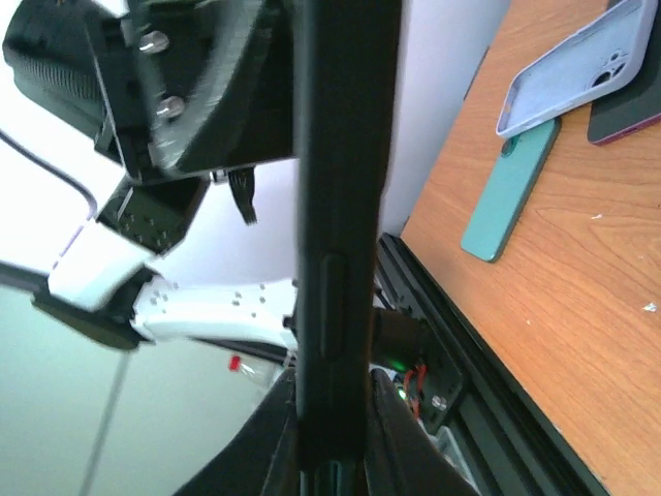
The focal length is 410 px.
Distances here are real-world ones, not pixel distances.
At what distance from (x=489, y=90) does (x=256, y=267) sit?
0.470m

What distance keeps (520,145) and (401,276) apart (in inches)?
9.91

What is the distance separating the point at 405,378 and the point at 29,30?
1.360 feet

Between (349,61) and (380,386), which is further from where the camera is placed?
(380,386)

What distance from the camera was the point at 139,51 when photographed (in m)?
0.137

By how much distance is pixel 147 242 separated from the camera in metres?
0.303

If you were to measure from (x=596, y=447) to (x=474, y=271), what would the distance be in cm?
20.3

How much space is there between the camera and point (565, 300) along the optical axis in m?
0.291

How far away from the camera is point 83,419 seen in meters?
0.950

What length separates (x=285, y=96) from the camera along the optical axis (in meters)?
0.167

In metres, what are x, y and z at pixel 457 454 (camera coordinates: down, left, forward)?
(0.176, -0.107, 0.338)

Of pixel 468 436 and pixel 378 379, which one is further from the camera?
pixel 468 436

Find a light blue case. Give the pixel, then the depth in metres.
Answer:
(578, 68), 0.342 metres

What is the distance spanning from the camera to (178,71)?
0.136 metres

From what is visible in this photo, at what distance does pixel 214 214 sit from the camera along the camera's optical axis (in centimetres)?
69.6

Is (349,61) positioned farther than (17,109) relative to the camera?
No

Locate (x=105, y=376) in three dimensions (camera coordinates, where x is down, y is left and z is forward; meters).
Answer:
(0.300, 0.516, 0.922)

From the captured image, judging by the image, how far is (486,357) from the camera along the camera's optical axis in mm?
355
